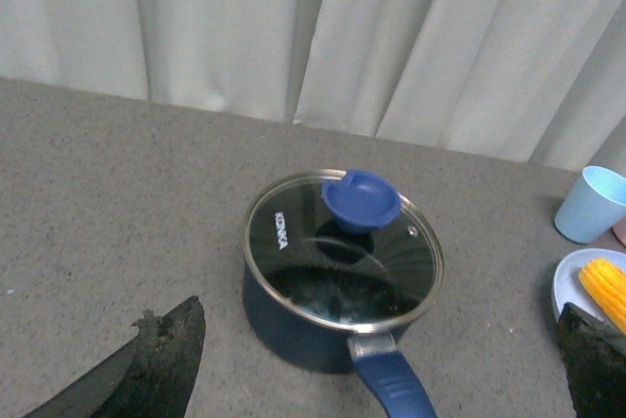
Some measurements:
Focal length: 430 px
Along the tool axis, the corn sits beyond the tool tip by 10.7 in.
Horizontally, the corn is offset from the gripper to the right.
